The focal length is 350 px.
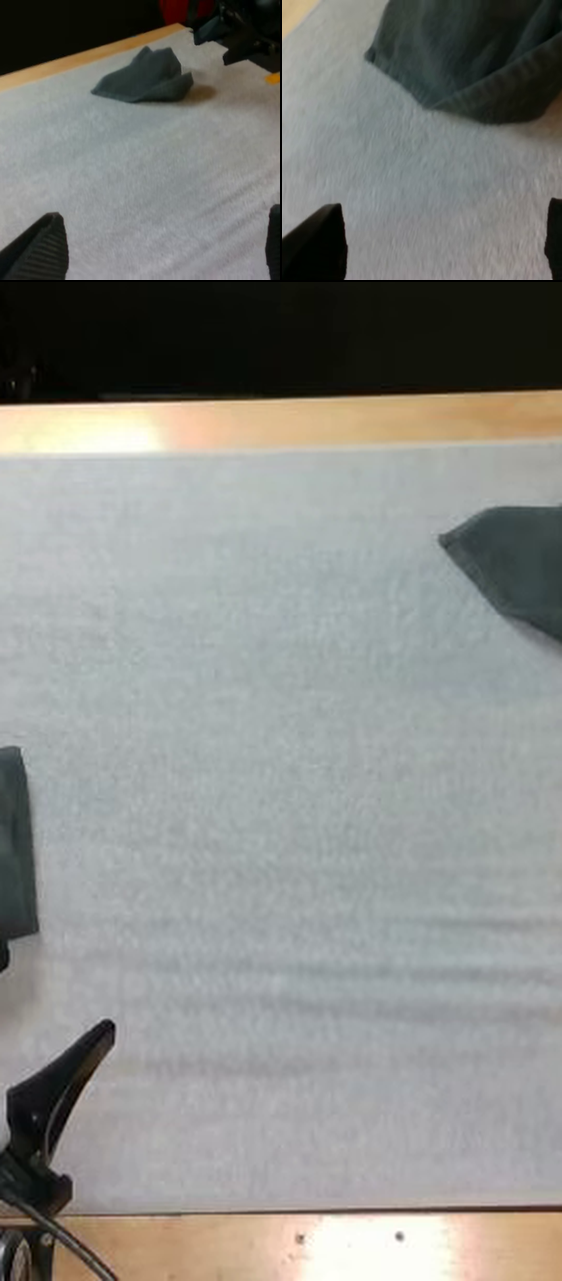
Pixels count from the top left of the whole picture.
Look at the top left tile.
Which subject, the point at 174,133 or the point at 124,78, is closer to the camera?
the point at 174,133

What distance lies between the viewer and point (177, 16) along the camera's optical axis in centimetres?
103.8

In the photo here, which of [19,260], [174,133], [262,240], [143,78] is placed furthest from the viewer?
[143,78]

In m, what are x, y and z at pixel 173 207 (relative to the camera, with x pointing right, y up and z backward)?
(0.048, -0.096, -0.504)

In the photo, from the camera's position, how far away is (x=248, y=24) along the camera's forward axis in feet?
1.67

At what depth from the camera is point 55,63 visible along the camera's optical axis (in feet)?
2.59

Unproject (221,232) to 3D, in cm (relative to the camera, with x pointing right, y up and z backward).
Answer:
(10.9, -12.5, -47.3)

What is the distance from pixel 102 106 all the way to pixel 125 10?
390 millimetres

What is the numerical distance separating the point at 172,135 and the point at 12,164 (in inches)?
10.47

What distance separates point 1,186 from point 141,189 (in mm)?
205

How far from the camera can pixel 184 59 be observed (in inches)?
32.32

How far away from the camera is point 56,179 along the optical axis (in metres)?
0.54

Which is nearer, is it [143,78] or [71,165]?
[71,165]

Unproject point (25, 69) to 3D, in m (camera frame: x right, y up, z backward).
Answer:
(-0.243, 0.149, -0.770)

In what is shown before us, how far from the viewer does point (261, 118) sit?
663 millimetres

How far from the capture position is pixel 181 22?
1.06m

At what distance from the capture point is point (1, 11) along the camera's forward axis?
0.82 metres

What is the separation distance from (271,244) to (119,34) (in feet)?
3.06

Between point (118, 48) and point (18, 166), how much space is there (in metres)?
0.42

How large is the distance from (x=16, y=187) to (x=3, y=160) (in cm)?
6.4

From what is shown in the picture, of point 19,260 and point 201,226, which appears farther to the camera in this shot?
point 201,226

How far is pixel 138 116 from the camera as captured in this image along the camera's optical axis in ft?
2.16

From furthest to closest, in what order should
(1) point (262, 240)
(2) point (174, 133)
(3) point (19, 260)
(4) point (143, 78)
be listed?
(4) point (143, 78), (2) point (174, 133), (1) point (262, 240), (3) point (19, 260)
